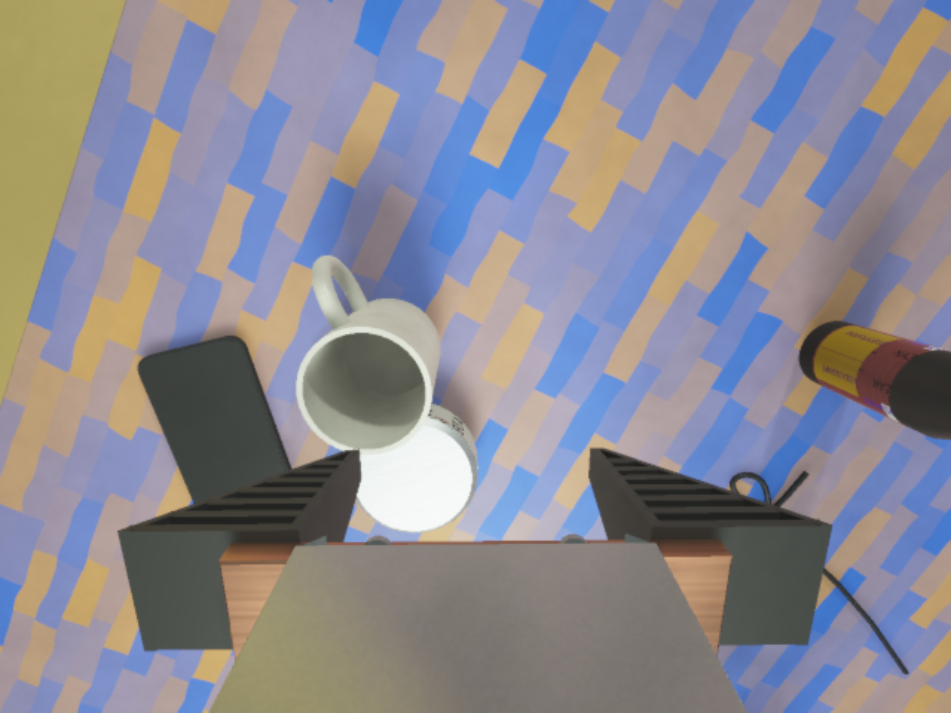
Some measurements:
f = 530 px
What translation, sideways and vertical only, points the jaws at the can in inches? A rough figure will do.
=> left: 1 / down: 4
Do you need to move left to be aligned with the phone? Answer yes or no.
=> Yes.
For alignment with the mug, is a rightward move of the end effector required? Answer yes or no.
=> No.
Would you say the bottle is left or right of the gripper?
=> right
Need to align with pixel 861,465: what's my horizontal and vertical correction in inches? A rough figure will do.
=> right: 11 / down: 4
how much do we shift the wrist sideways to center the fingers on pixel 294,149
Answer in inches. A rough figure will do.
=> left: 4
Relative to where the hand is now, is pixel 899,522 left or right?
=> right
